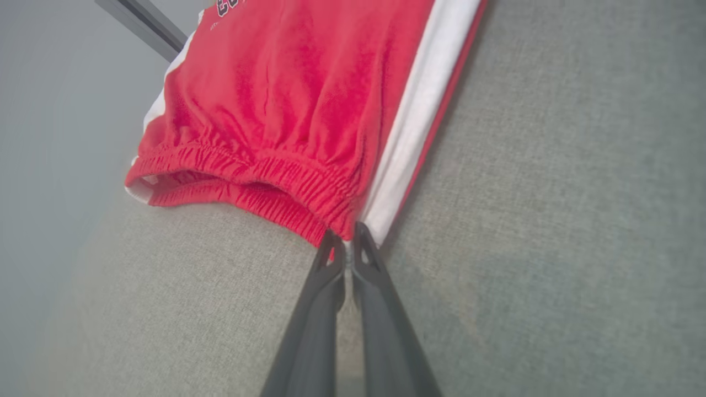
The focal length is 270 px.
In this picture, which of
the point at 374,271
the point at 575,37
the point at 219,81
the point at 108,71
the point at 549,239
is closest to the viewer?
the point at 374,271

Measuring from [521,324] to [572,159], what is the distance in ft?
0.239

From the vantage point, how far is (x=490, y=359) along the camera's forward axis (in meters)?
0.102

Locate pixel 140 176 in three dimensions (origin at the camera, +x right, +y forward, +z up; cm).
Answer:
(-14.2, 17.9, 2.4)

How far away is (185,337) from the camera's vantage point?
153mm

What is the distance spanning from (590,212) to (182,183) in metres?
0.231

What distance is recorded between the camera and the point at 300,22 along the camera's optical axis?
0.156m

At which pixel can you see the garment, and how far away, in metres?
(287, 110), 0.147 metres

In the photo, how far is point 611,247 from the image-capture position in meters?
0.100

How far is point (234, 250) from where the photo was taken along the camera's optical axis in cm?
15.8

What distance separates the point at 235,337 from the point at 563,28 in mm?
230

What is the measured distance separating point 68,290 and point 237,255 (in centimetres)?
22.2

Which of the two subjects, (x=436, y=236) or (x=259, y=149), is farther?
(x=259, y=149)

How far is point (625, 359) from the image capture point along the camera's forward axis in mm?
90

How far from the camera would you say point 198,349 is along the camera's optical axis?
147 millimetres

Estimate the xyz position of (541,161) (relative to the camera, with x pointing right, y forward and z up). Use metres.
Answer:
(0.083, 0.116, 0.022)

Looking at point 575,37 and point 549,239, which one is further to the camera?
point 575,37

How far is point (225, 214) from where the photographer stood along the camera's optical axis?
171mm
